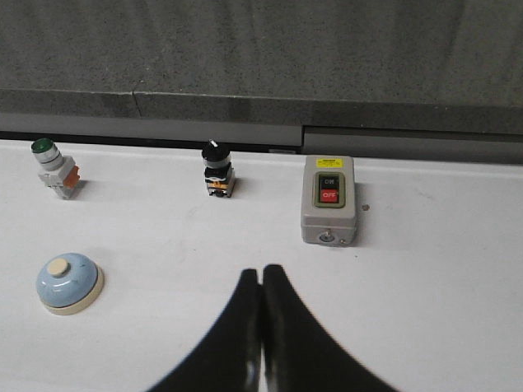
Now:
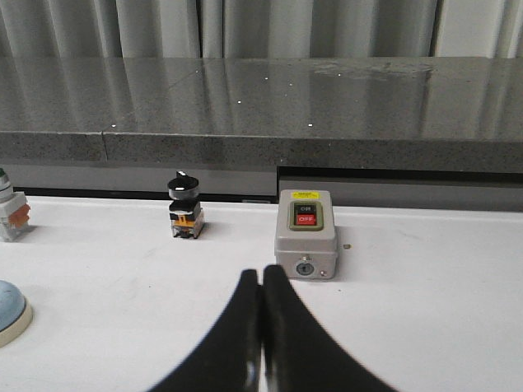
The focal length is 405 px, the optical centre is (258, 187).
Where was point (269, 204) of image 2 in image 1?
[295, 155]
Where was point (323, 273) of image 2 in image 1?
[342, 241]
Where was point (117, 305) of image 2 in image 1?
[170, 267]
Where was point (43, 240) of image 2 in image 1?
[96, 198]
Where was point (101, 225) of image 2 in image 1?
[143, 180]
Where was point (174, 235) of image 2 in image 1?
[209, 194]
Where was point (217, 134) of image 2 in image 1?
[244, 95]
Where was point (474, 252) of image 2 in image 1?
[482, 214]
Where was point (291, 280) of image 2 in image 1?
[315, 244]
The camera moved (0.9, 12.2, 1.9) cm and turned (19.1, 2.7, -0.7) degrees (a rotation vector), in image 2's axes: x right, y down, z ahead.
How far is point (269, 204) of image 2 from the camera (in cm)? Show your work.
Match in image 1: (295, 155)
Lens distortion: small
Without the rotation = (295, 155) rotated by (-19.1, -2.7, 0.7) degrees = (276, 293)
Disparity in y = 293 - 204 = 89 px
Pixels from centre = 293 - 187 = 106 px
Depth = (focal length * move down - pixels from centre * move ahead) / disparity = (405 * 12.2 - 106 * 1.9) / 89 = (4941 - 201.4) / 89 = 4739.6 / 89 = 53.3 cm
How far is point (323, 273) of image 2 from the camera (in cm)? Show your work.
Match in image 1: (342, 241)
Lens distortion: small
Without the rotation = (342, 241) rotated by (-19.1, -2.7, 0.7) degrees = (329, 390)
Disparity in y = 390 - 273 = 117 px
Pixels from centre = 390 - 187 = 203 px
Depth = (focal length * move down - pixels from centre * move ahead) / disparity = (405 * 12.2 - 203 * 1.9) / 117 = (4941 - 385.7) / 117 = 4555.3 / 117 = 38.9 cm
